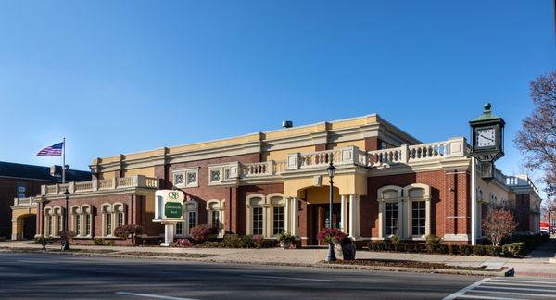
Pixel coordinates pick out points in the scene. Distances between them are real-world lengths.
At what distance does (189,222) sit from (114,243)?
234 inches

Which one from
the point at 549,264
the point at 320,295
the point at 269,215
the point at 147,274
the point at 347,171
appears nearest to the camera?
the point at 320,295

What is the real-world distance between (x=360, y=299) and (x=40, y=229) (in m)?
42.9

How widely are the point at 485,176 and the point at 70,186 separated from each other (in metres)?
33.9

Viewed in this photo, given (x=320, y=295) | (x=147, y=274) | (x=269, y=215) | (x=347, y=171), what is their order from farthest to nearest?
(x=269, y=215) → (x=347, y=171) → (x=147, y=274) → (x=320, y=295)

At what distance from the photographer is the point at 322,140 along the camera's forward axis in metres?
32.0

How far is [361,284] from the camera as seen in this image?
13.0 m

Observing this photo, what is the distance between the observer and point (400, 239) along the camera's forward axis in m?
25.0

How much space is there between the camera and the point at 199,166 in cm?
3762

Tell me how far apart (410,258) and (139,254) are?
1469 centimetres

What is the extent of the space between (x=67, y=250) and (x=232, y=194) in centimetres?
1131

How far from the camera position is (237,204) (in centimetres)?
3188

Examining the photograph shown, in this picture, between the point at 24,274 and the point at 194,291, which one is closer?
the point at 194,291

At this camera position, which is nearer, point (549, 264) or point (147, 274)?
point (147, 274)

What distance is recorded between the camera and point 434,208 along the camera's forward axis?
2439cm

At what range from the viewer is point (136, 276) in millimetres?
15102

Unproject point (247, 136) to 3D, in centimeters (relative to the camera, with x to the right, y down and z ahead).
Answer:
(-217, -97, 3597)

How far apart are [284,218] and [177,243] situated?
805cm

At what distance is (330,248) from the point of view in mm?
20578

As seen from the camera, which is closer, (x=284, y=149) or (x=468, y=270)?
(x=468, y=270)

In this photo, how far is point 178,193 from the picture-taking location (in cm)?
3472

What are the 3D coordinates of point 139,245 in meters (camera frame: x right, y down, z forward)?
(-9.72, 6.73, 35.09)

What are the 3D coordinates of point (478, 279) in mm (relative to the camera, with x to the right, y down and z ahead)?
(6060, 3905, 15102)
